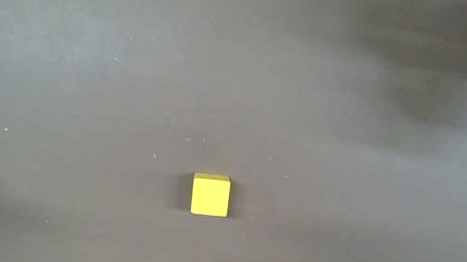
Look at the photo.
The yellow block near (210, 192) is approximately 4.9 centimetres in width.
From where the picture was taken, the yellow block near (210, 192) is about 52.7 centimetres away.
